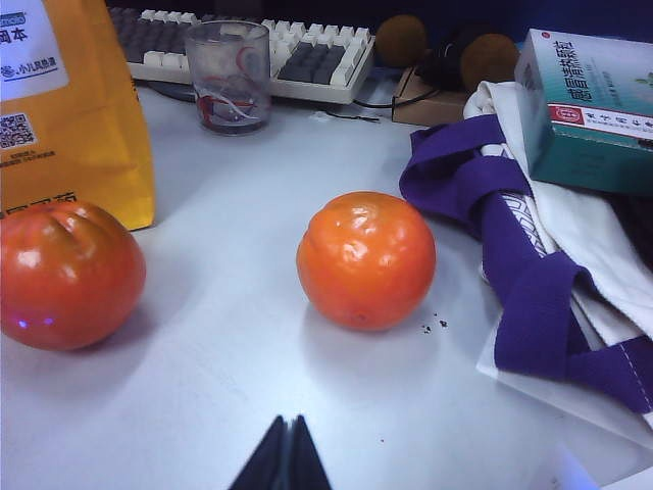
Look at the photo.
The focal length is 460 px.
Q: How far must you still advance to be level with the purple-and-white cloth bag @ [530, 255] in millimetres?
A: That'd be 155 millimeters.
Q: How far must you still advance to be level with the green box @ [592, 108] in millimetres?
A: That'd be 226 millimeters.
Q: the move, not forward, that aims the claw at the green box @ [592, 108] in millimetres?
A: Roughly 163 millimeters to the right and 3 millimeters up.
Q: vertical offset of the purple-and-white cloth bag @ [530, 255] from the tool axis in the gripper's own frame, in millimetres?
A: The up/down offset of the purple-and-white cloth bag @ [530, 255] from the tool axis, in the end effector's frame, is 58 millimeters down.
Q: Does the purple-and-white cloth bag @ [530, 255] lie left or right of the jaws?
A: Hmm, right.
